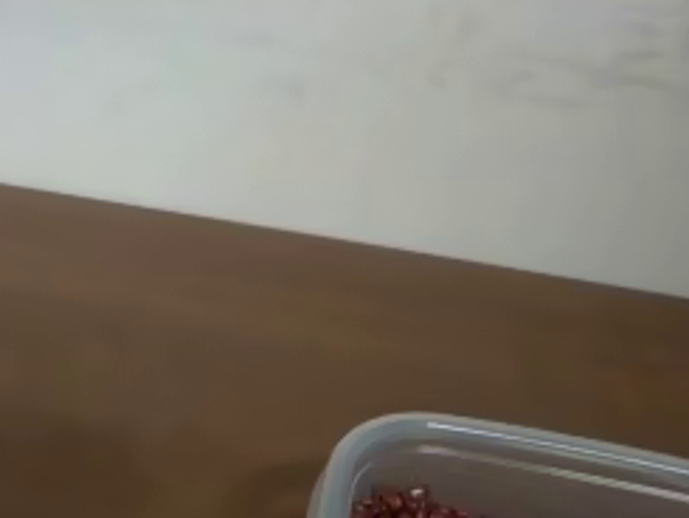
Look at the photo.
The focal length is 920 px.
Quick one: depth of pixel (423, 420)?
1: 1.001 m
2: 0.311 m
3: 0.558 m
2
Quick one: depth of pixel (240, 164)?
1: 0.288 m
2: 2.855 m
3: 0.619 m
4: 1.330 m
3
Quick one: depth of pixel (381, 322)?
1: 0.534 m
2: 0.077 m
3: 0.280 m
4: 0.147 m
1
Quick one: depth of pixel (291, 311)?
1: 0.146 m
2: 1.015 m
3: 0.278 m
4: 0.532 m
4
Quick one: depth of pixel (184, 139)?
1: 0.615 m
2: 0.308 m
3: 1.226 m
1
